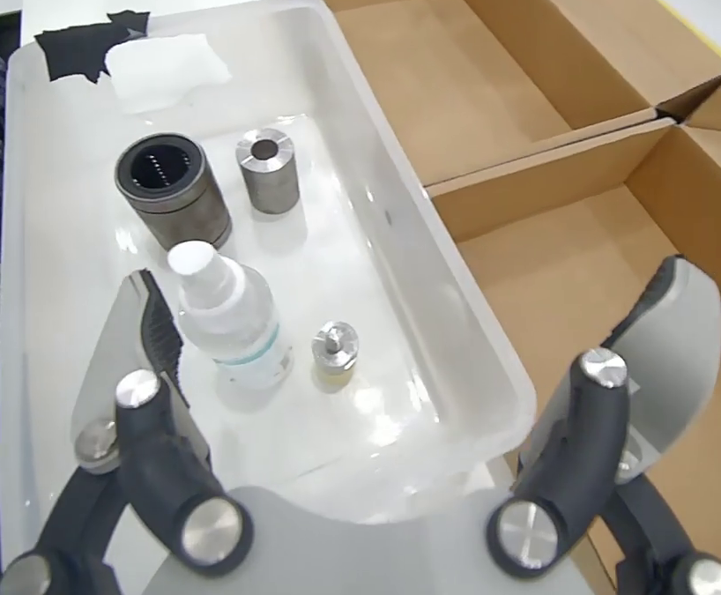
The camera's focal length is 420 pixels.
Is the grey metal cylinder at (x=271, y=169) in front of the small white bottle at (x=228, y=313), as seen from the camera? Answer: no
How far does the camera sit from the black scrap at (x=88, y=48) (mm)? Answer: About 247 mm.
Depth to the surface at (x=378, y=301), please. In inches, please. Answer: 11.5 in from the camera.
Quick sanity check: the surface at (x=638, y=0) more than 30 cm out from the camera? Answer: yes
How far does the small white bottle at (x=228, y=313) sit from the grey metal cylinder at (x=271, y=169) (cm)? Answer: Straight line: 13.1 cm.
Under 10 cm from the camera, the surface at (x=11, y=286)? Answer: no
